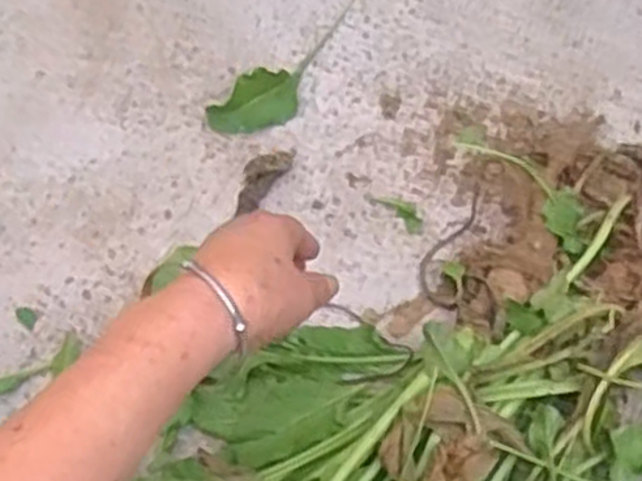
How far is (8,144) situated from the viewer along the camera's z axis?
81.5 centimetres

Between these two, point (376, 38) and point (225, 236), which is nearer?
point (225, 236)

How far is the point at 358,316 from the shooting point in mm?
764

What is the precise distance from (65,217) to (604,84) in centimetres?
49.6

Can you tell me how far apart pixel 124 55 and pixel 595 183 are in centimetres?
43.9

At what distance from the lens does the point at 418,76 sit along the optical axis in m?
0.822

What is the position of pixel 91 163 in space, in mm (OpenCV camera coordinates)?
(-205, -69, 805)

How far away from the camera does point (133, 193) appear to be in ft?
2.628

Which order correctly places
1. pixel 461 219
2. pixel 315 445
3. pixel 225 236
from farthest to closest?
pixel 461 219
pixel 315 445
pixel 225 236

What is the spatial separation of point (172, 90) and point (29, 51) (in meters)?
0.140

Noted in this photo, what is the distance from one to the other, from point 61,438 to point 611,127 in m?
0.606

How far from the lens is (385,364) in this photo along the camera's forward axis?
74.1cm

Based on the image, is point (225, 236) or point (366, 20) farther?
point (366, 20)

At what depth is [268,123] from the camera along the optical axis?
0.814m

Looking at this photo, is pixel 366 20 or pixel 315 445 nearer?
pixel 315 445

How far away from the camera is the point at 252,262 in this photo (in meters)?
0.442

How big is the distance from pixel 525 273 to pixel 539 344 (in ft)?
0.188

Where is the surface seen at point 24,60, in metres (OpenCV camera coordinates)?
(-0.274, -0.166, 0.831)

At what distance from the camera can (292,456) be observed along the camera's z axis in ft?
2.328

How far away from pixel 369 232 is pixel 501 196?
11.9 centimetres

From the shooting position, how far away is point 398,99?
2.675 ft

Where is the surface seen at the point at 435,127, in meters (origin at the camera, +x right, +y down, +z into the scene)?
(0.101, -0.101, 0.806)

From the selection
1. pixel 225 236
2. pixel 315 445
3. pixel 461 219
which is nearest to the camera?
pixel 225 236
